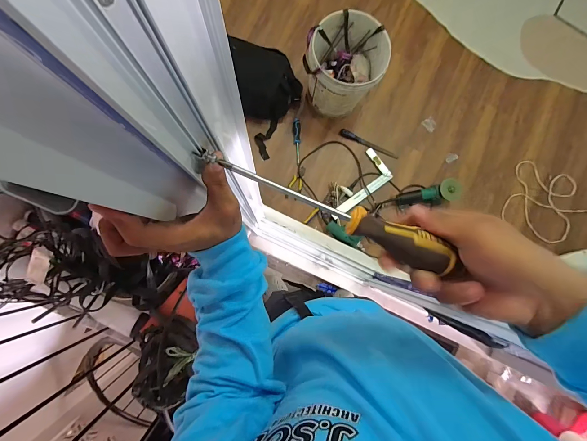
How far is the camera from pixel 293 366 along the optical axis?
357 mm

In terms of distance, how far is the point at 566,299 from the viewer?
19.6cm

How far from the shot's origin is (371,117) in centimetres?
142.5

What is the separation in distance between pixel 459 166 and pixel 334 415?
1513 millimetres

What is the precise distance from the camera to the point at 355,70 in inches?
49.13

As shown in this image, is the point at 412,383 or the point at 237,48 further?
the point at 237,48

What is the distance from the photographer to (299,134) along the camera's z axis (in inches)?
54.11

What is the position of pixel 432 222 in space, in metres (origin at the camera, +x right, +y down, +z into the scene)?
(0.117, 0.002, 0.240)

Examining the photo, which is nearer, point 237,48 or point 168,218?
point 168,218

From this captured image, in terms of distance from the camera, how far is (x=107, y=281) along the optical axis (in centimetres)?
95.8

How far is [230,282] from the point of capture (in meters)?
0.315

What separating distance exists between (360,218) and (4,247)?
1.418 meters

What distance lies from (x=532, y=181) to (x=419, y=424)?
1762 mm

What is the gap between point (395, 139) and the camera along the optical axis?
4.631ft

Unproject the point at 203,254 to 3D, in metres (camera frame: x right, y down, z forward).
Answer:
(-0.097, 0.036, 0.307)

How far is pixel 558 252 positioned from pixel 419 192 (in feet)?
2.844

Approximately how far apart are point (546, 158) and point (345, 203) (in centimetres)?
112.0

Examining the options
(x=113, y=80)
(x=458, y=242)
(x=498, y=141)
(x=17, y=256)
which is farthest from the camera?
(x=498, y=141)

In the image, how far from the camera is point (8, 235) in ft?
3.657

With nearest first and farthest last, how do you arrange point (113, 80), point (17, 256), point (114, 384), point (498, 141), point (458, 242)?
point (113, 80) → point (458, 242) → point (17, 256) → point (498, 141) → point (114, 384)

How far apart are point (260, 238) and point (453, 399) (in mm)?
1075

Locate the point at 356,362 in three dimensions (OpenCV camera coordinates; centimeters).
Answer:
(6.4, 14.5, 29.2)

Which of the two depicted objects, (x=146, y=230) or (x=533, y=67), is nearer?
(x=146, y=230)
